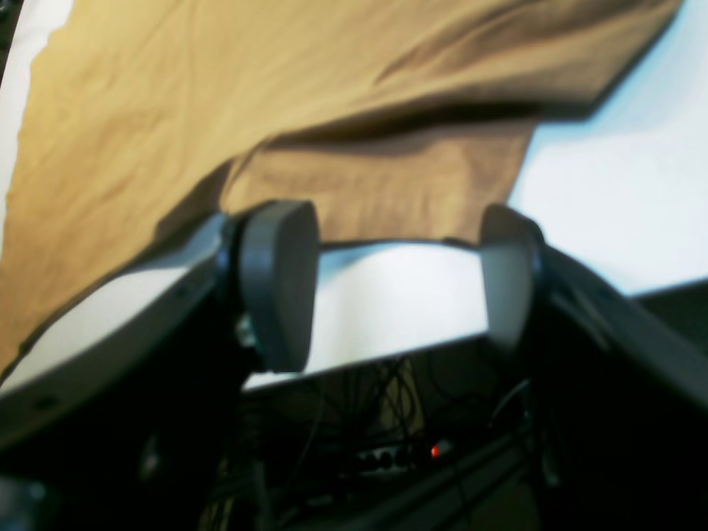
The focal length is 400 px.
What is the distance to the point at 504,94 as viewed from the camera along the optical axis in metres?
0.128

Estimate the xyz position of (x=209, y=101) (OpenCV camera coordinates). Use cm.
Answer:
(-8.5, -9.8, 25.0)

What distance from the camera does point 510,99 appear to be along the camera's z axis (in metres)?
0.128

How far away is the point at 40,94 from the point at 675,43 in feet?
1.956

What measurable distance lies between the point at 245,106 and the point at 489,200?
0.149 metres

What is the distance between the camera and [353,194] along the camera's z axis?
0.167 metres

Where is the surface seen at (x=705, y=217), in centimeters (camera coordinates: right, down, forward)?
(9.6, -1.3, 10.0)

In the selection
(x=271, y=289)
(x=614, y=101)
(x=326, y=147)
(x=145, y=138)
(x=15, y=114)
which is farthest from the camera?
(x=15, y=114)

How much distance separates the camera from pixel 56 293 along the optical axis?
35.8 cm

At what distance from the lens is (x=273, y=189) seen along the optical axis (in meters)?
0.186

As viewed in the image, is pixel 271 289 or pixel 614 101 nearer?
pixel 271 289

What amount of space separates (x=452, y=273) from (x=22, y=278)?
1.474 ft

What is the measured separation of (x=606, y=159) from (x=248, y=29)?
21.0 cm

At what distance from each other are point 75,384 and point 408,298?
110mm

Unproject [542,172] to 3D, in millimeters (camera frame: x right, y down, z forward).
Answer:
(63, -31, 130)

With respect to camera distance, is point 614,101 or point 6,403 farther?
point 614,101

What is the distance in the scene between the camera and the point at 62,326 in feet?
1.133

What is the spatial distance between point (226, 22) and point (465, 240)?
0.715ft

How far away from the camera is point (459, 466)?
0.441m

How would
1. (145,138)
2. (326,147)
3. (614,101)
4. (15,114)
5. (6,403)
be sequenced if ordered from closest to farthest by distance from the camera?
1. (6,403)
2. (614,101)
3. (326,147)
4. (145,138)
5. (15,114)

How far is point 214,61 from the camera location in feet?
0.839

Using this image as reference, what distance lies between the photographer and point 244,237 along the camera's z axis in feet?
0.279
